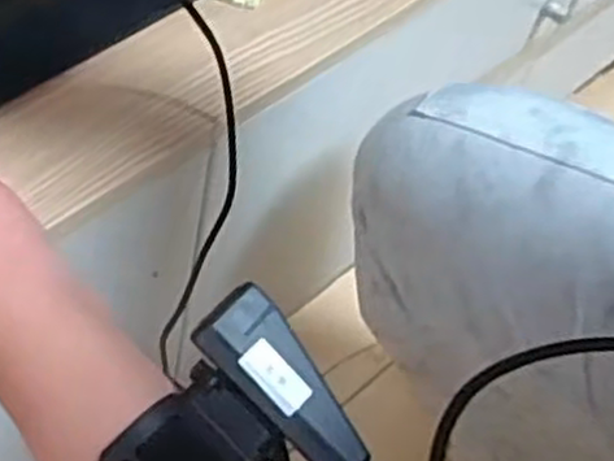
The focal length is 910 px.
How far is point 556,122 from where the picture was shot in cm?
59.7

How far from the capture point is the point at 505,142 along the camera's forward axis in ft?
1.928

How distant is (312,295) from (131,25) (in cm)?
52.7

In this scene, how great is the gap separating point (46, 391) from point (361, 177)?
378mm

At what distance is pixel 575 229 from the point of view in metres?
0.568

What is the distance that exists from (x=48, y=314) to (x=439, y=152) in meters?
0.346

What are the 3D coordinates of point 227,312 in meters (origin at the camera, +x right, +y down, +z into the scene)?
(-0.027, 0.027, 0.309)

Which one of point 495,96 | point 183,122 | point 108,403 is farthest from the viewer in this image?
point 495,96

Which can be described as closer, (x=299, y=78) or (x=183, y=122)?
(x=183, y=122)

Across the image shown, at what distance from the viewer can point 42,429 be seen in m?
0.280

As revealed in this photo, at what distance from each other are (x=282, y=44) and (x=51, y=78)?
0.523 ft

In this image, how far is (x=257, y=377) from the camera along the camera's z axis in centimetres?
30.4

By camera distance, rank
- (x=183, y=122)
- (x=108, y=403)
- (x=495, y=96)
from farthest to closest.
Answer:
(x=495, y=96) > (x=183, y=122) > (x=108, y=403)

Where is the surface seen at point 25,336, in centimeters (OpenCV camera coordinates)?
(-9.2, 3.5, 29.1)

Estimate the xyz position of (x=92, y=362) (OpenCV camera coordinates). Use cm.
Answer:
(-7.0, 4.3, 29.4)

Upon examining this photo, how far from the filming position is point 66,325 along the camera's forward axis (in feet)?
0.977

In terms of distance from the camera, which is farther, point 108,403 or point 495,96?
point 495,96

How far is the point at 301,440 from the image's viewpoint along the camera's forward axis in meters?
0.305

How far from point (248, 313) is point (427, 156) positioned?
0.307 metres

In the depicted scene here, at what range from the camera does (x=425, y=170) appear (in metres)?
0.597

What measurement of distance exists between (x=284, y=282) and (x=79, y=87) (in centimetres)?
53.2

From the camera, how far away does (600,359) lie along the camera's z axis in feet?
1.857

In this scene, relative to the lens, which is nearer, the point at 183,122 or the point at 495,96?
the point at 183,122
